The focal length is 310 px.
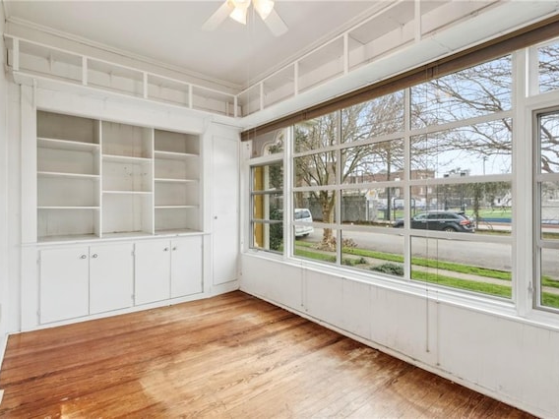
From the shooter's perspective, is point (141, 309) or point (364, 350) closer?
point (364, 350)

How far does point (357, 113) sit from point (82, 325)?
3636 millimetres

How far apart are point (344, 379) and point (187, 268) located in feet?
8.37

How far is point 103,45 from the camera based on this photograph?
3.51m

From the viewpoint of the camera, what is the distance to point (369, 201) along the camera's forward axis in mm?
3050

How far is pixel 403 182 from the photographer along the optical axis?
107 inches

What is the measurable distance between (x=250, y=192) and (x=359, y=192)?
197 centimetres

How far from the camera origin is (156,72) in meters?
3.94

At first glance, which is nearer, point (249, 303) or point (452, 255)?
point (452, 255)

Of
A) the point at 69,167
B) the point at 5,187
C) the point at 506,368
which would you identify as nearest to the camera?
the point at 506,368

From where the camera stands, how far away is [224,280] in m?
4.49

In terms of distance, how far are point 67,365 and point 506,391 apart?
3.21m

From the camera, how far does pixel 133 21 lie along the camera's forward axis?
3.02 m

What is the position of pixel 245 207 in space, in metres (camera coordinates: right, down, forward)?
(-0.51, -0.04, 4.68)

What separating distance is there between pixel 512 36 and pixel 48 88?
158 inches

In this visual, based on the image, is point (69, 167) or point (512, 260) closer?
point (512, 260)

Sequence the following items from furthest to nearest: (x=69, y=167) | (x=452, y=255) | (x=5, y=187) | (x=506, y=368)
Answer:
1. (x=69, y=167)
2. (x=5, y=187)
3. (x=452, y=255)
4. (x=506, y=368)

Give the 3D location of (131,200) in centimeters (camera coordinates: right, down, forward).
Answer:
(-201, -13, 422)

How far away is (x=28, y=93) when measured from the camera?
121 inches

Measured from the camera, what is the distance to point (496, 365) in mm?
2037

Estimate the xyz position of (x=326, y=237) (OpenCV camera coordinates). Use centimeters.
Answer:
(53, 32, 354)

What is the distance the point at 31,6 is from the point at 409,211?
389cm

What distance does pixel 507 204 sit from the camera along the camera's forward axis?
7.00 ft
